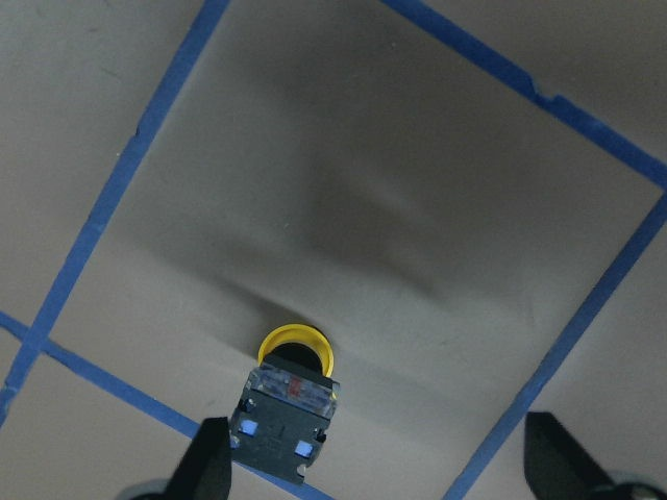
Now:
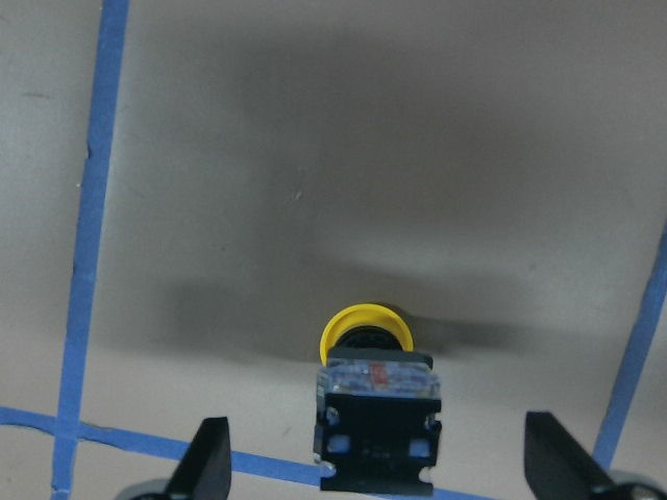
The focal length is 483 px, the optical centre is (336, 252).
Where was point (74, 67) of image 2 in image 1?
[149, 63]
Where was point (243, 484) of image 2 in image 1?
[160, 432]
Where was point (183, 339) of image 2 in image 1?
[156, 302]
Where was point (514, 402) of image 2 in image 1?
[394, 441]
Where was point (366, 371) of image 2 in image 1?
[286, 381]
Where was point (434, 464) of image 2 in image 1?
[310, 464]
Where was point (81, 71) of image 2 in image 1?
[153, 69]
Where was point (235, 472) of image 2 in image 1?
[157, 420]
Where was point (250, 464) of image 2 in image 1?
[172, 418]
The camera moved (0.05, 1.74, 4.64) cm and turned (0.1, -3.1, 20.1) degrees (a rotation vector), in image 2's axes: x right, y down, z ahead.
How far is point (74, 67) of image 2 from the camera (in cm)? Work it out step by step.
In image 1: (149, 63)
Lens distortion: small
With the camera's turn undone = (149, 63) rotated by (-0.1, 3.1, -20.1) degrees = (126, 138)
Disparity in y = 138 - 67 = 71 px
Pixels from centre = 138 - 252 = -114 px
Depth = (focal length * move down - pixels from centre * move ahead) / disparity = (483 * 1.74 - (-114) * 4.64) / 71 = (840.42 - (-528.96)) / 71 = 1369.38 / 71 = 19.3 cm
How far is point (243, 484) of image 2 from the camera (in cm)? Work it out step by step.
In image 1: (160, 432)
Lens distortion: small
With the camera's turn undone = (160, 432) rotated by (-0.1, 3.1, -20.1) degrees = (260, 475)
Disparity in x = 260 - 243 = 17 px
Pixels from centre = 260 - 336 = -76 px
Depth = (focal length * move right - pixels from centre * move ahead) / disparity = (483 * 0.05 - (-76) * 4.64) / 17 = (24.15 - (-352.64)) / 17 = 376.79 / 17 = 22.2 cm
